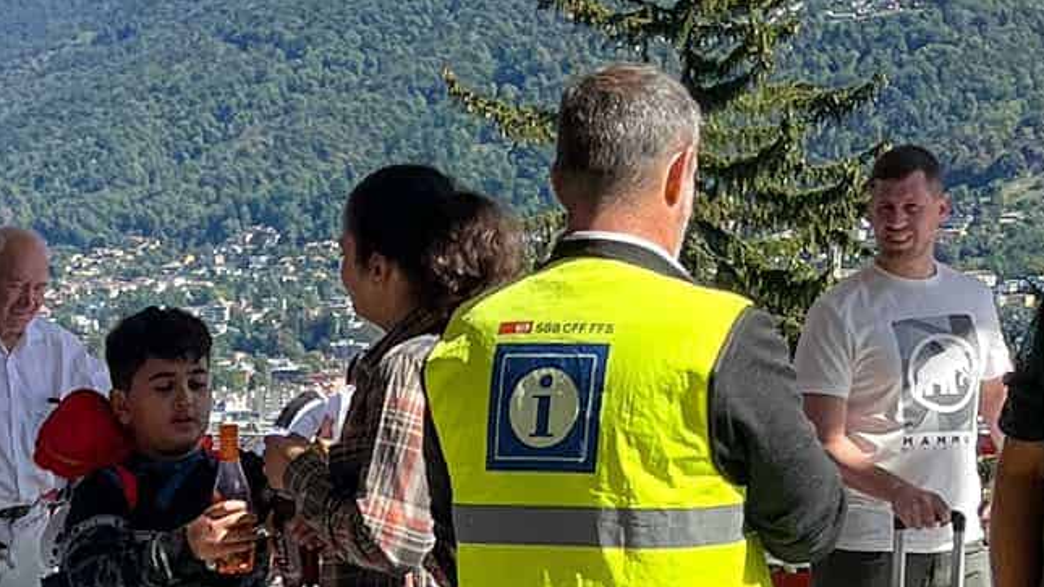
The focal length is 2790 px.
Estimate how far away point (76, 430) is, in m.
5.36
